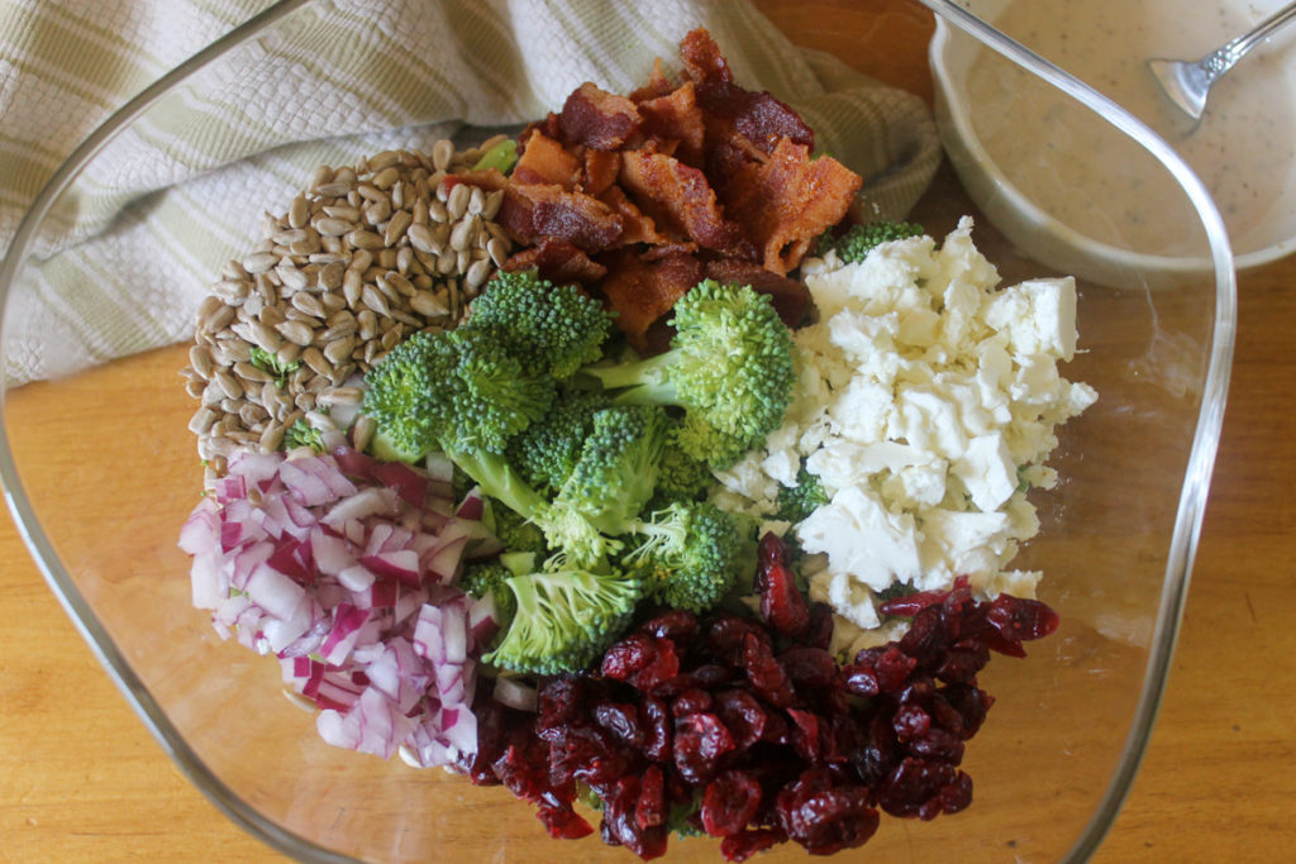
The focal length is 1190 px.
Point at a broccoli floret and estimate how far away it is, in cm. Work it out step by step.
Pixel: (716, 371)
Edges: (681, 407), (776, 314)
Apparent span = √((776 − 681)² + (407 − 314)²) = 133 px
True span ≈ 3.2 cm
Distance from the camera = focal length × true span ÷ apparent span = 1190 × 3.2 ÷ 133 = 28.6 cm
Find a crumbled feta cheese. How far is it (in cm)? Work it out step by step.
Pixel: (918, 425)
Edges: (841, 647), (968, 219)
Apparent span = √((968 − 841)² + (647 − 219)²) = 446 px
True span ≈ 10.7 cm
Distance from the camera = focal length × true span ÷ apparent span = 1190 × 10.7 ÷ 446 = 28.5 cm
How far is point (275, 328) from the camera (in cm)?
30.2
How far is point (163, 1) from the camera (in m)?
0.348
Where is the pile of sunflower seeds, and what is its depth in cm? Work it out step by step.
Pixel: (337, 297)
Edges: (195, 432), (500, 139)
Apparent span = √((500 − 195)² + (432 − 139)²) = 423 px
True span ≈ 10.9 cm
Distance from the camera = focal length × true span ÷ apparent span = 1190 × 10.9 ÷ 423 = 30.7 cm
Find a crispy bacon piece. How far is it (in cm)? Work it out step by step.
Pixel: (789, 201)
Edges: (746, 228), (844, 166)
Apparent span = √((844 − 746)² + (228 − 166)²) = 116 px
True span ≈ 3.0 cm
Distance from the camera = focal length × true span ÷ apparent span = 1190 × 3.0 ÷ 116 = 30.8 cm
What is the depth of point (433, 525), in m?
0.292
